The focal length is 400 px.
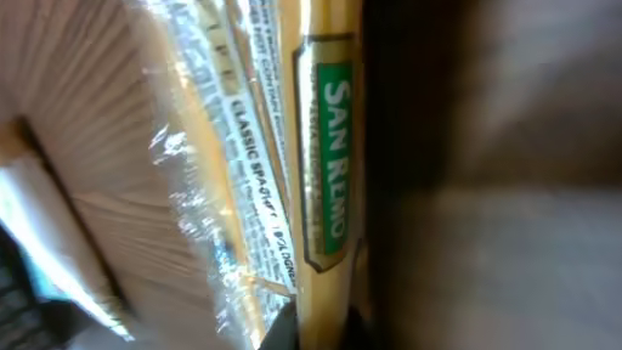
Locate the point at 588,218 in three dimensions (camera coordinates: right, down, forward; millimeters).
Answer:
(61, 9, 84)

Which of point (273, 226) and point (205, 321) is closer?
point (273, 226)

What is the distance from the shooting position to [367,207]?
123mm

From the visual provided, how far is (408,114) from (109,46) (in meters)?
0.143

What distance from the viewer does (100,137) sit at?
0.228 metres

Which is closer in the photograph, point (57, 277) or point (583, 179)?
point (583, 179)

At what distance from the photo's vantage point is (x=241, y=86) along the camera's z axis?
13.1 cm

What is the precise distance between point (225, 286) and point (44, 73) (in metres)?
0.168

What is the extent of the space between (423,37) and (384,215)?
0.054 m

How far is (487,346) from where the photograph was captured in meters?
0.117

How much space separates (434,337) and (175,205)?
0.140m

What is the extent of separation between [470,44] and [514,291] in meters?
0.065

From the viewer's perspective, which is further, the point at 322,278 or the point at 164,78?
the point at 164,78

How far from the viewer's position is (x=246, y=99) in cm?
13.2

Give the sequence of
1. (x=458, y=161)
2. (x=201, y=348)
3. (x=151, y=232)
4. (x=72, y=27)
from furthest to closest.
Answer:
(x=201, y=348), (x=151, y=232), (x=72, y=27), (x=458, y=161)

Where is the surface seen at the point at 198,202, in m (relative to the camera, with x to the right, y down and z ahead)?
(-0.052, 0.013, 0.185)

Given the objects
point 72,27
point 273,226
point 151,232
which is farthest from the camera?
point 151,232

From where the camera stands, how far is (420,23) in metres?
0.089

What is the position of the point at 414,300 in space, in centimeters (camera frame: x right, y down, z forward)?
(3.4, 4.1, 12.8)

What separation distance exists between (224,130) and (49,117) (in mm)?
186

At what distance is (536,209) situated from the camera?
0.296ft

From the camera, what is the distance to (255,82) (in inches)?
4.96

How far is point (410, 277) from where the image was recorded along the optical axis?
125 millimetres
